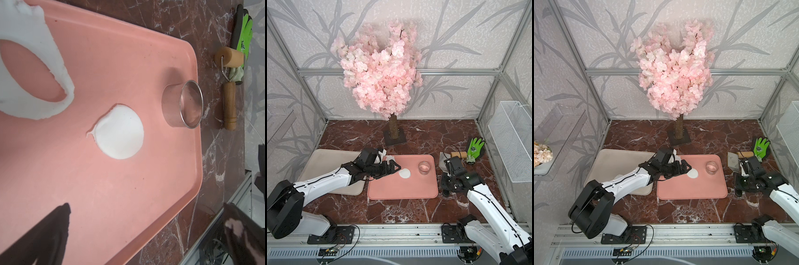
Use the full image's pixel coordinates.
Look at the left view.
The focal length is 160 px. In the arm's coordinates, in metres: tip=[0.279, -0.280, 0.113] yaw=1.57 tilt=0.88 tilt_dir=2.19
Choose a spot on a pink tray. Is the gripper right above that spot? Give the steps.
Pink tray: at (115, 203)
Going straight down, the gripper lands at: (80, 175)
Gap right in the picture ≈ 0.044 m
Gap up in the picture ≈ -0.042 m
Picture right, in the arm's axes = (cos(yaw), sin(yaw)) = (cos(1.57), sin(1.57)) = (0.001, 1.000)
Picture up, in the arm's axes = (-sin(yaw), cos(yaw)) = (-1.000, 0.001)
Move = gap right × picture right + gap up × picture up = 0.044 × (0.001, 1.000) + (-0.042) × (-1.000, 0.001) = (0.042, 0.044) m
Goal = tip + move = (0.279, -0.280) + (0.042, 0.044) = (0.321, -0.236) m
Distance to move = √(0.042² + 0.044²) = 0.061 m
Lined up (within 0.02 m)? 0.061 ≥ 0.02, so no
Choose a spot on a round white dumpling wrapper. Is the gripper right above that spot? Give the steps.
Round white dumpling wrapper: at (119, 132)
Going straight down, the gripper lands at: (80, 175)
Gap right in the picture ≈ 0.045 m
Gap up in the picture ≈ 0.041 m
Picture right, in the arm's axes = (cos(yaw), sin(yaw)) = (cos(1.57), sin(1.57)) = (0.001, 1.000)
Picture up, in the arm's axes = (-sin(yaw), cos(yaw)) = (-1.000, 0.001)
Move = gap right × picture right + gap up × picture up = 0.045 × (0.001, 1.000) + 0.041 × (-1.000, 0.001) = (-0.041, 0.045) m
Goal = tip + move = (0.279, -0.280) + (-0.041, 0.045) = (0.238, -0.235) m
Distance to move = √((-0.041)² + 0.045²) = 0.061 m
Lined up (within 0.02 m)? 0.061 ≥ 0.02, so no
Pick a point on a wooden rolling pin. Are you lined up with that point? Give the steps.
Wooden rolling pin: at (229, 100)
Going straight down, the gripper lands at: (80, 175)
Gap right in the picture ≈ 0.368 m
Gap up in the picture ≈ 0.104 m
Picture right, in the arm's axes = (cos(yaw), sin(yaw)) = (cos(1.57), sin(1.57)) = (0.001, 1.000)
Picture up, in the arm's axes = (-sin(yaw), cos(yaw)) = (-1.000, 0.001)
Move = gap right × picture right + gap up × picture up = 0.368 × (0.001, 1.000) + 0.104 × (-1.000, 0.001) = (-0.104, 0.368) m
Goal = tip + move = (0.279, -0.280) + (-0.104, 0.368) = (0.175, 0.088) m
Distance to move = √((-0.104)² + 0.368²) = 0.382 m
Lined up (within 0.02 m)? 0.382 ≥ 0.02, so no
